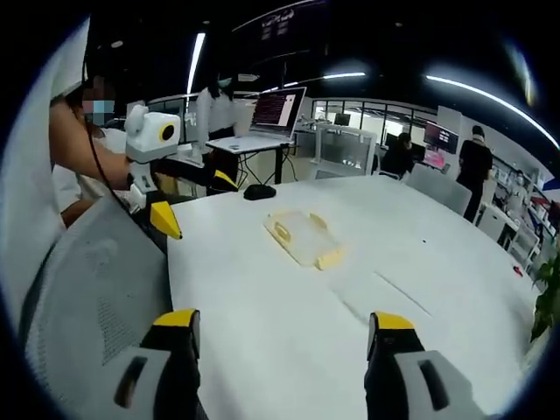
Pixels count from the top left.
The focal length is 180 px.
Q1. Pixel <340, 111> and pixel <207, 341>: which of them is farther from the lens?
A1. Pixel <340, 111>.

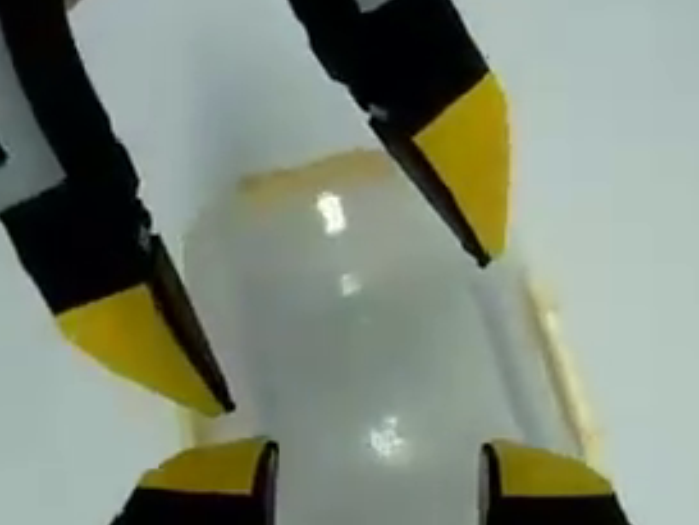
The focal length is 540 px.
Q2. Pixel <426, 370> and pixel <257, 139>: which of them is farther from the lens?
A2. Pixel <257, 139>.

